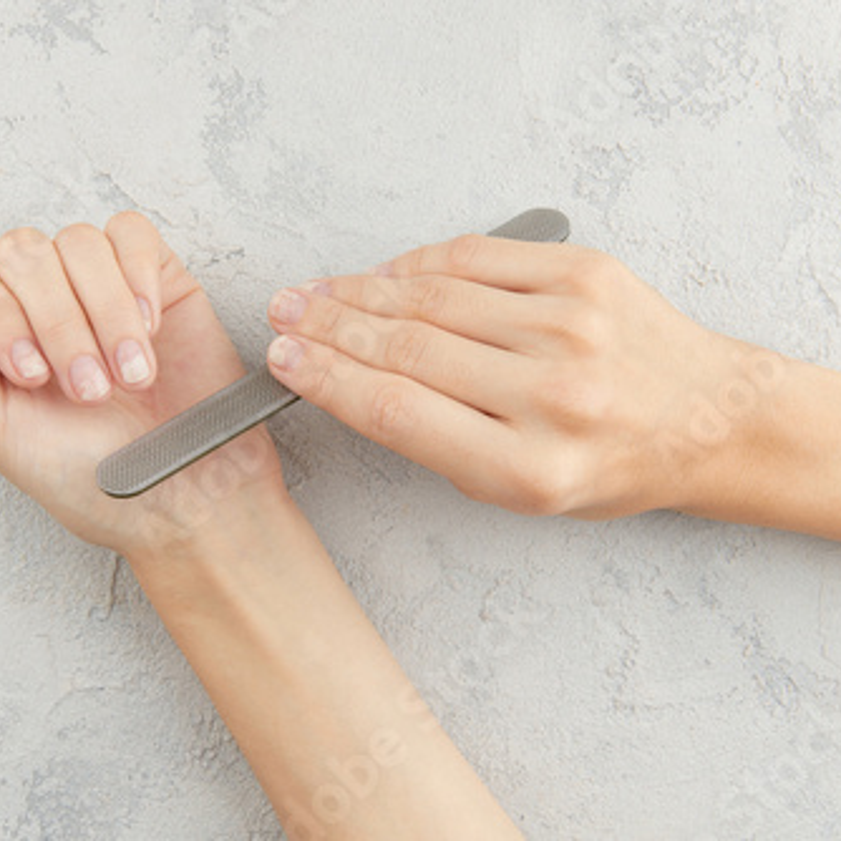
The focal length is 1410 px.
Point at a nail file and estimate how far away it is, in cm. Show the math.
Location: (250, 396)
Edge pixels: (99, 487), (562, 215)
Size in pixels = sqrt((562 - 99)**2 + (487 - 215)**2) = 537 px
Real size ~ 17.3 cm
Depth = focal length * real size / size in pixels = 1410 * 17.3 / 537 = 45.4 cm
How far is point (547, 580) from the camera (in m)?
0.523
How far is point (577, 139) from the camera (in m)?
0.538
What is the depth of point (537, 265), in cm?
46.0
